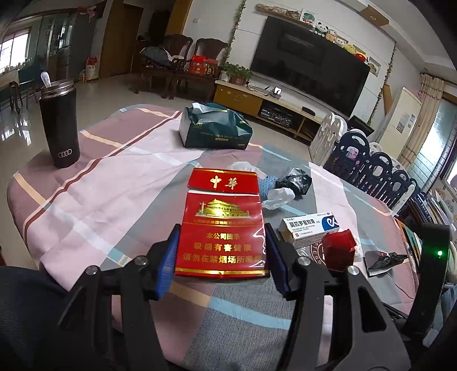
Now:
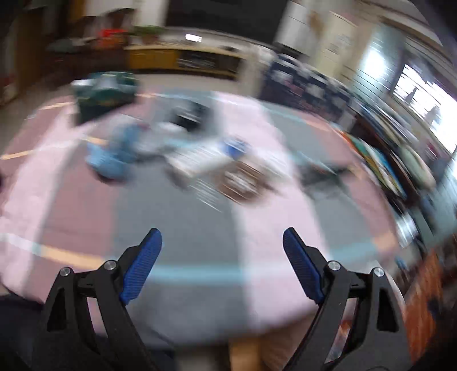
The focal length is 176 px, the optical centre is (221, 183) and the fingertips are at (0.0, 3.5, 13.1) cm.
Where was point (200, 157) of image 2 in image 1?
[304, 224]
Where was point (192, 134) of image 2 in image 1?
[294, 200]
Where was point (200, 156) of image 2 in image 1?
[304, 223]
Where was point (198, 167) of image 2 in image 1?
[301, 232]
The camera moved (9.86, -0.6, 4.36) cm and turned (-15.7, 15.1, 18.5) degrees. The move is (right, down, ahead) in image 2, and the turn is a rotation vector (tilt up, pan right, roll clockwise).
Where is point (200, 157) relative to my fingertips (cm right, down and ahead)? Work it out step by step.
In image 1: (304, 224)
Lens distortion: too large to triangulate
Depth by eye ~ 24.3 cm
Right of the camera = (x - centre x) * depth / focal length = (200 - 221) * 24.3 / 176 = -2.9 cm
Down from the camera = (y - centre y) * depth / focal length = (157 - 183) * 24.3 / 176 = -3.6 cm
Offset = (right, down, depth) - fingertips = (-2.9, -3.6, 24.3) - (0.0, 3.5, 13.1) = (-2.9, -7.1, 11.2) cm
Between the fingers? no
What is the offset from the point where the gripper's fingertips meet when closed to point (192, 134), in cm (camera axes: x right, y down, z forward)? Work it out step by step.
In image 1: (294, 200)
Lens distortion: too large to triangulate
Depth by eye ~ 31.0 cm
Right of the camera ~ -5.2 cm
Down from the camera ~ -8.9 cm
Offset = (right, down, depth) - fingertips = (-5.2, -8.9, 31.0) - (0.0, 3.5, 13.1) = (-5.2, -12.4, 17.9) cm
Between the fingers? no
